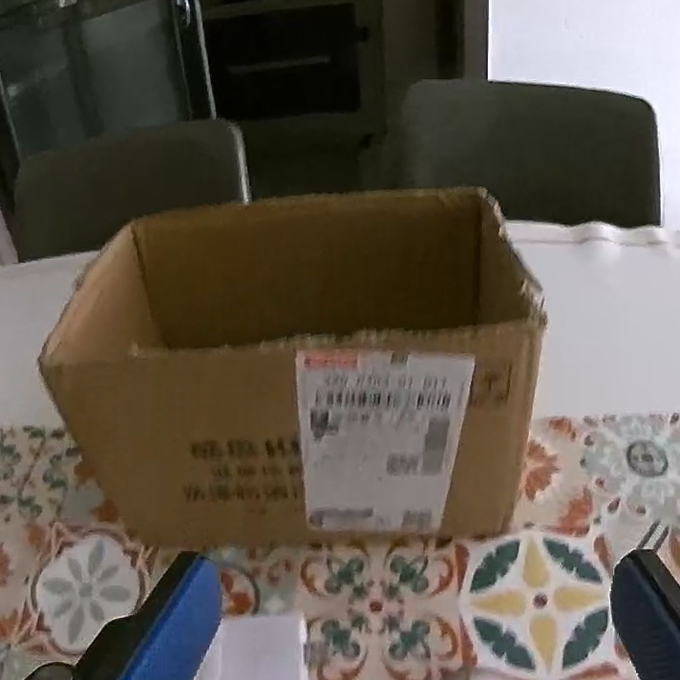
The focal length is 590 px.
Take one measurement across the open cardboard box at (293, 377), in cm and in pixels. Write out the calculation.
Physical size ≈ 20.4 cm
Edge pixels: (286, 200), (301, 541)
Size in the image = √((301 - 286)² + (541 - 200)²) = 341 px
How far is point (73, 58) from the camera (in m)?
1.225
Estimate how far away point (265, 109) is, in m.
2.561
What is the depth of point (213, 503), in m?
0.305
